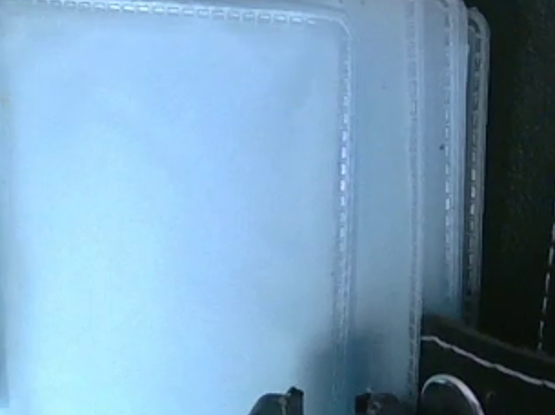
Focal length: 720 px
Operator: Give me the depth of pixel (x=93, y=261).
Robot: 10.5 centimetres, roughly.
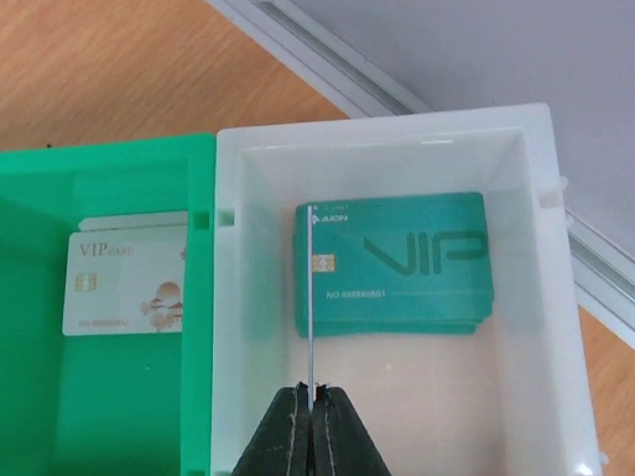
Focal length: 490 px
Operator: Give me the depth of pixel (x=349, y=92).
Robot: 28.5 centimetres, roughly.
